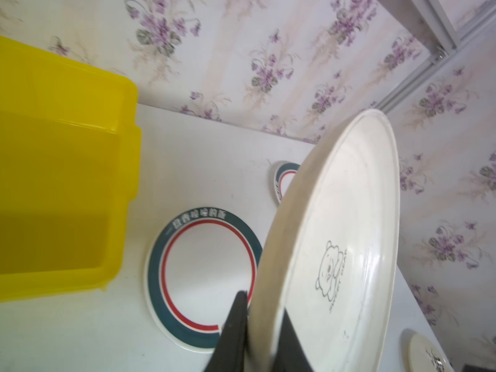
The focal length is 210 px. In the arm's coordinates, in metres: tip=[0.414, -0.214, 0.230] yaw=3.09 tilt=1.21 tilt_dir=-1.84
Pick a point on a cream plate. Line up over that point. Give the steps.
Cream plate: at (335, 225)
Where the gripper would land: (161, 344)
Offset right in the image ~ 0.060 m
Offset up in the image ~ 0.050 m
Image right, in the arm's axes = (cos(yaw), sin(yaw)) = (cos(3.09), sin(3.09)) = (-0.999, 0.052)
Image up, in the arm's axes = (-sin(yaw), cos(yaw)) = (-0.052, -0.999)
Move = offset right * image right + offset up * image up = 0.060 * (-0.999, 0.052) + 0.050 * (-0.052, -0.999) = (-0.063, -0.047) m
New position = tip + move = (0.414, -0.214) + (-0.063, -0.047) = (0.351, -0.261) m
Distance to move = sqrt((-0.063)**2 + (-0.047)**2) = 0.079 m
Lined up already (within 0.02 m)? 0.079 >= 0.02, so no
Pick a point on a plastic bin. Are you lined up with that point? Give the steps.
Plastic bin: at (130, 154)
Where the gripper would land: (161, 344)
Offset right in the image ~ -0.092 m
Offset up in the image ~ 0.148 m
Image right, in the arm's axes = (cos(yaw), sin(yaw)) = (cos(3.09), sin(3.09)) = (-0.999, 0.052)
Image up, in the arm's axes = (-sin(yaw), cos(yaw)) = (-0.052, -0.999)
Move = offset right * image right + offset up * image up = -0.092 * (-0.999, 0.052) + 0.148 * (-0.052, -0.999) = (0.084, -0.153) m
New position = tip + move = (0.414, -0.214) + (0.084, -0.153) = (0.498, -0.367) m
Distance to move = sqrt(0.084**2 + (-0.153)**2) = 0.175 m
Lined up (within 0.02 m)? 0.175 >= 0.02, so no
